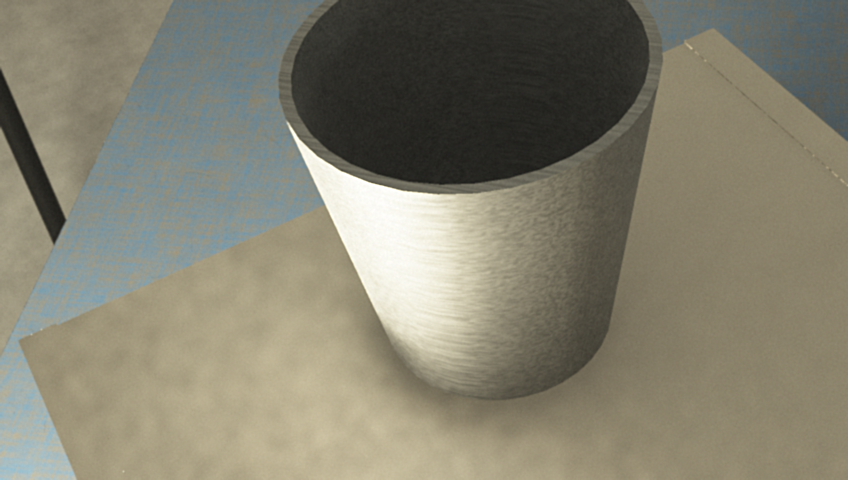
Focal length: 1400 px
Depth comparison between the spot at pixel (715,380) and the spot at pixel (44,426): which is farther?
the spot at pixel (44,426)
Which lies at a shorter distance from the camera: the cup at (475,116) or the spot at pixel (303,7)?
the cup at (475,116)
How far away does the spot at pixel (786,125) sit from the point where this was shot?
roughly 43.0 cm
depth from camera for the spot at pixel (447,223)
roughly 30.6 cm
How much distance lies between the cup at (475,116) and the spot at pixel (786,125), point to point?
roughly 10.6 cm
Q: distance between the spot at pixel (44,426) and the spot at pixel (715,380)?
roughly 66.2 cm
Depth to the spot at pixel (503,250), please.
roughly 31.5 cm
